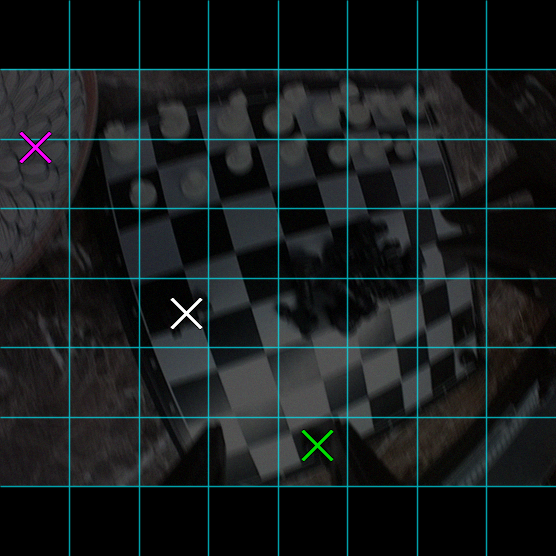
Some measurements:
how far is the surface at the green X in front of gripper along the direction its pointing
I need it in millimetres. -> 59 millimetres
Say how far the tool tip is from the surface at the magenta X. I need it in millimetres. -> 222 millimetres
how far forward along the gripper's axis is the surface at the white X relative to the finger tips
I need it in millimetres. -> 76 millimetres
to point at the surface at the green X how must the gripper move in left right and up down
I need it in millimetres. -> Right: 30 millimetres and down: 94 millimetres
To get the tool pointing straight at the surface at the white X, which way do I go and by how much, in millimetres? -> Left: 49 millimetres and up: 4 millimetres
